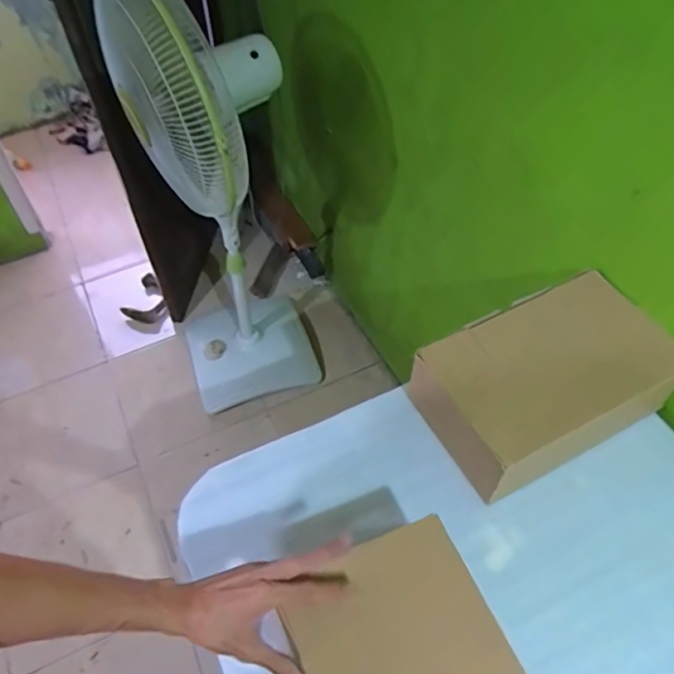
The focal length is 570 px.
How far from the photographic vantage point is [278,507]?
773 millimetres

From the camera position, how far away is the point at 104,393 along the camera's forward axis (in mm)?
1909

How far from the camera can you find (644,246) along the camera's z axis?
0.799 m

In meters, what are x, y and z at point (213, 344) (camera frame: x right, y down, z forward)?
(-0.421, 0.025, 1.924)

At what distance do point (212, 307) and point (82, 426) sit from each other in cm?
60.3

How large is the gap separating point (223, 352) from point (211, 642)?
4.554ft

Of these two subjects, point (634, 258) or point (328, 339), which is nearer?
point (634, 258)

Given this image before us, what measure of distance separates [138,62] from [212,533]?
0.738 meters

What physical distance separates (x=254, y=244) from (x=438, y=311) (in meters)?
1.011

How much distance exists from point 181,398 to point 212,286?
0.551 meters

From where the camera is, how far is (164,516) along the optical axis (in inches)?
63.80

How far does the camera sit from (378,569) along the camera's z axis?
63.3 centimetres

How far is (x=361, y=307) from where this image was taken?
6.369 ft

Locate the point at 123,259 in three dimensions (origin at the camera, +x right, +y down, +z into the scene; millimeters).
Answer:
(-975, -354, 2555)

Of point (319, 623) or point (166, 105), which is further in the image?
point (166, 105)

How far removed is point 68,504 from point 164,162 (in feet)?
3.588

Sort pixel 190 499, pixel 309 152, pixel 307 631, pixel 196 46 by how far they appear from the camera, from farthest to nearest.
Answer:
pixel 309 152, pixel 196 46, pixel 190 499, pixel 307 631

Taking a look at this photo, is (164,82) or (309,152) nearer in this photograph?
(164,82)

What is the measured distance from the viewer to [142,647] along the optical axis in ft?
4.628

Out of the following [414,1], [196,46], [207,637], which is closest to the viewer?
[207,637]

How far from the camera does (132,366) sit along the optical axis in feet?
6.400

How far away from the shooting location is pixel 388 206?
159.1 centimetres

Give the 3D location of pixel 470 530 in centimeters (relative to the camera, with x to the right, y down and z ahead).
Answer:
(17.3, 25.2, 75.9)
